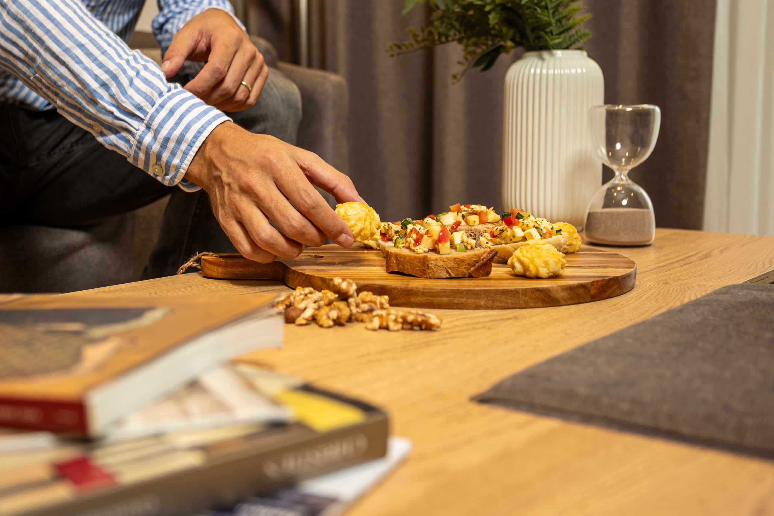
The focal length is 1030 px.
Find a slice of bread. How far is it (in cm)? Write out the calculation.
Position in the image: (431, 262)
Endpoints: (387, 260), (492, 250)
Size in pixels = √((492 - 387)² + (260 - 250)²) = 105 px
Actual size ≈ 10.0 cm
Depth = focal length × actual size / size in pixels = 1030 × 10.0 / 105 = 98.1 cm
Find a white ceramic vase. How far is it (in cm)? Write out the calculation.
Position in the image: (550, 134)
Endpoints: (548, 218), (553, 50)
Size in pixels = √((553 - 548)² + (218 - 50)²) = 168 px
Actual size ≈ 22.7 cm
Depth = focal length × actual size / size in pixels = 1030 × 22.7 / 168 = 139.2 cm
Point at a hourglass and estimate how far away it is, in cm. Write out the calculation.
Position in the image: (622, 193)
Endpoints: (619, 245), (625, 105)
Size in pixels = √((625 - 619)² + (245 - 105)²) = 140 px
Actual size ≈ 17.4 cm
Depth = focal length × actual size / size in pixels = 1030 × 17.4 / 140 = 128.0 cm
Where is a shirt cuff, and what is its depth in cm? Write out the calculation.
Position in the image: (175, 136)
Endpoints: (155, 178), (195, 96)
Size in pixels = √((195 - 155)² + (178 - 96)²) = 91 px
Actual size ≈ 8.8 cm
Depth = focal length × actual size / size in pixels = 1030 × 8.8 / 91 = 99.6 cm
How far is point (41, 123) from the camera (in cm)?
137.3
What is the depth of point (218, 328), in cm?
61.1
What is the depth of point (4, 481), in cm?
51.9
